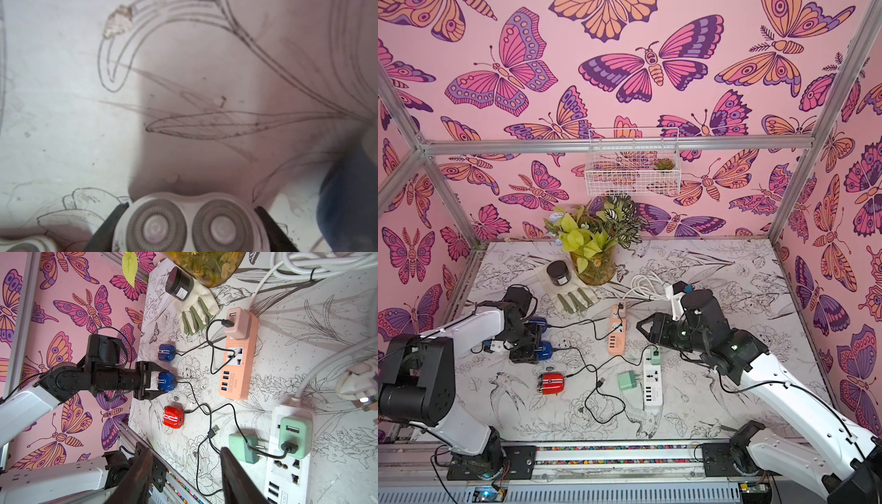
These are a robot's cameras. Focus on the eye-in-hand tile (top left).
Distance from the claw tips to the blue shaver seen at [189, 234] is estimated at 33 millimeters.
